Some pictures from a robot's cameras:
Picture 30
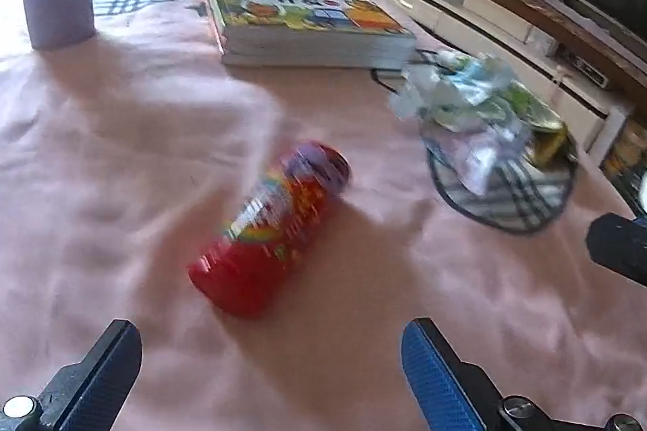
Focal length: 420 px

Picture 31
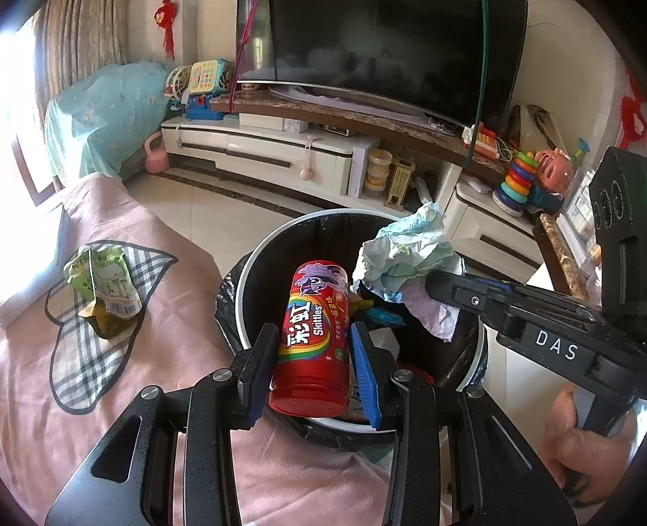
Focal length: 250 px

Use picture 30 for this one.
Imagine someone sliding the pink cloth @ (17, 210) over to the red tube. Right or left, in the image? right
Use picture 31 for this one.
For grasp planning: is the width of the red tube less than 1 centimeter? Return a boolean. false
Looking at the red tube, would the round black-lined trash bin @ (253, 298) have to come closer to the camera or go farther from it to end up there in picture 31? closer
